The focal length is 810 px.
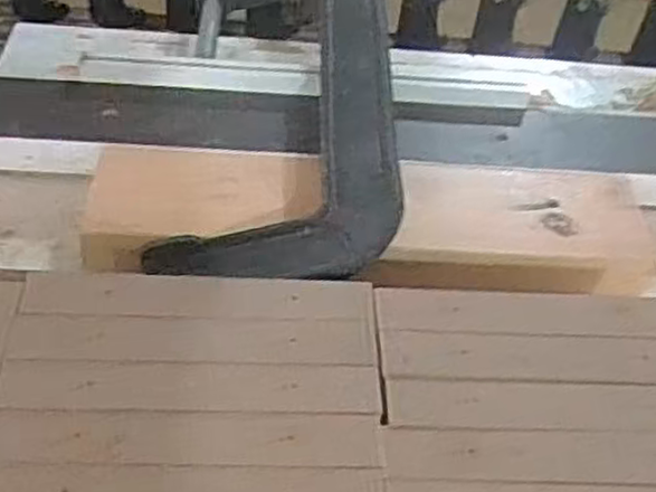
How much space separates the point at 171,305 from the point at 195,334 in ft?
0.071

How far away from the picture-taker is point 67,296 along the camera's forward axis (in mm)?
405

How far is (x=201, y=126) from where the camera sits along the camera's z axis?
56.7 centimetres

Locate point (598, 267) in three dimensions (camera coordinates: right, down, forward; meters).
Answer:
(0.173, 0.014, 0.517)

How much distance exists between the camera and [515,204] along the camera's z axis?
54.1 cm

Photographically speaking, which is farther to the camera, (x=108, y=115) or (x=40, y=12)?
(x=40, y=12)

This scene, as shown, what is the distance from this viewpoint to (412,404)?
1.242ft

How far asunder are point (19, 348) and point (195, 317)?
8.3 cm

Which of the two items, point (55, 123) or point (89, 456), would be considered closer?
point (89, 456)

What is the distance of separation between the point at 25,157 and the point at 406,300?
0.297 m

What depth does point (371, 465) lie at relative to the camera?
356 millimetres

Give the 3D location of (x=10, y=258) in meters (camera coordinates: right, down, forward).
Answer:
(-0.203, 0.008, 0.518)

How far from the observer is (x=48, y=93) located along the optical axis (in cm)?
56.5

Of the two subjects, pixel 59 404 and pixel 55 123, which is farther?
pixel 55 123

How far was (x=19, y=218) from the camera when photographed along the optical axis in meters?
0.543

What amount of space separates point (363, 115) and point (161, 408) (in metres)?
0.246

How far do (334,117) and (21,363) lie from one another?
0.844 feet

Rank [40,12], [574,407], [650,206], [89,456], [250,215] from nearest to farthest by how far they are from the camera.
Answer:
[89,456], [574,407], [250,215], [650,206], [40,12]

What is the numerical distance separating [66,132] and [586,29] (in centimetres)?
82.2

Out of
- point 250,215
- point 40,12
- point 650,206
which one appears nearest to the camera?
point 250,215

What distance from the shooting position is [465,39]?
113.0 centimetres

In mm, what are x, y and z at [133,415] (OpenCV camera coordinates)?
(-87, 76, 363)

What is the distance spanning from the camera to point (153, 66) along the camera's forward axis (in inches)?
23.34
